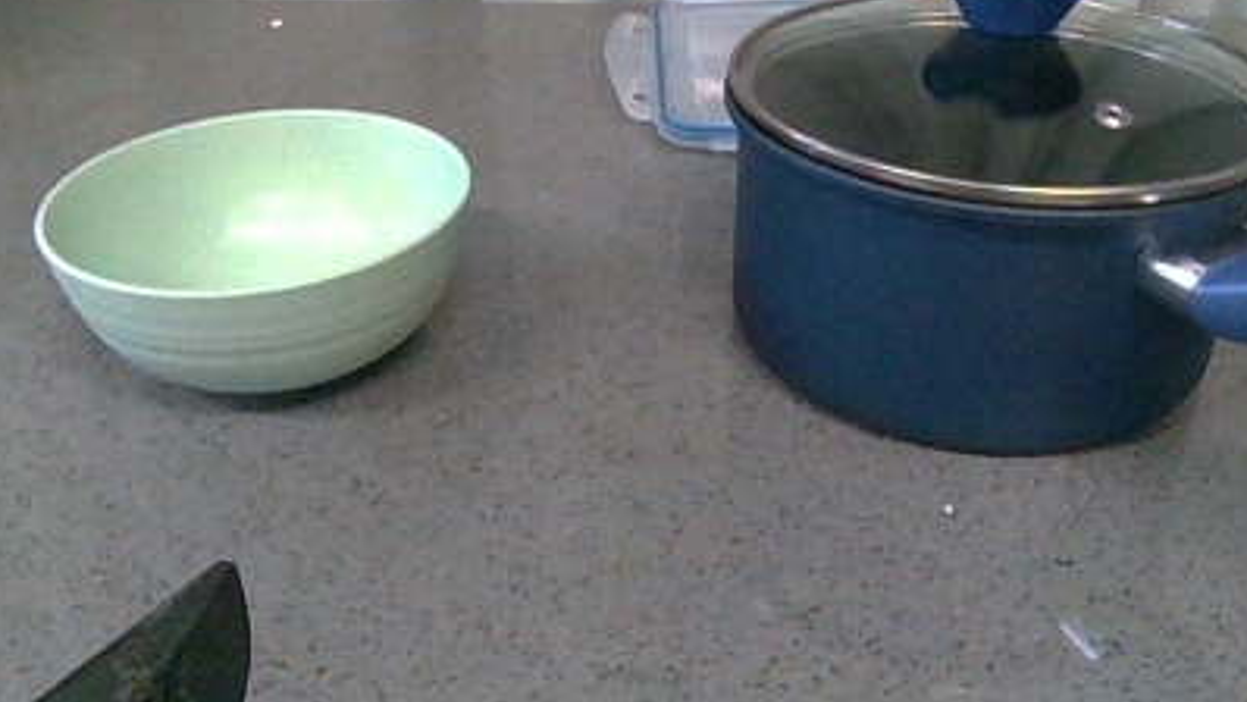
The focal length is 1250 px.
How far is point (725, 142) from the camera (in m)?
0.556
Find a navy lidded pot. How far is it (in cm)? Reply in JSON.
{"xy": [994, 258], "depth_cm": 32.6}
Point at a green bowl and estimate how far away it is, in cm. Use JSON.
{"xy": [252, 252], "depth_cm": 44.6}
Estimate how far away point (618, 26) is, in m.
0.677
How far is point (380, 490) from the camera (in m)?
0.352
